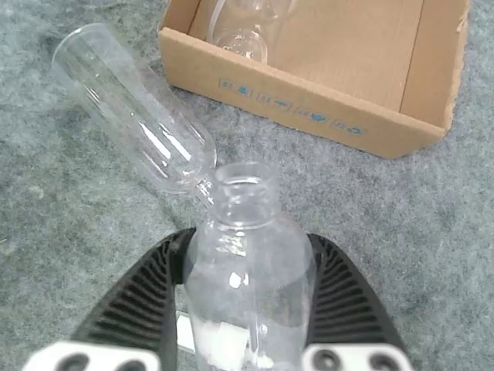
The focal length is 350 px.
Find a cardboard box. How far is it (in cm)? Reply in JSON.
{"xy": [364, 77], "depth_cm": 23.3}
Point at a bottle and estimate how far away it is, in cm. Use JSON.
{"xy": [249, 267], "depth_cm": 11.4}
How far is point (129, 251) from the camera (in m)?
0.193
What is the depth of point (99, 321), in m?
0.083
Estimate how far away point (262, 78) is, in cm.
17.1
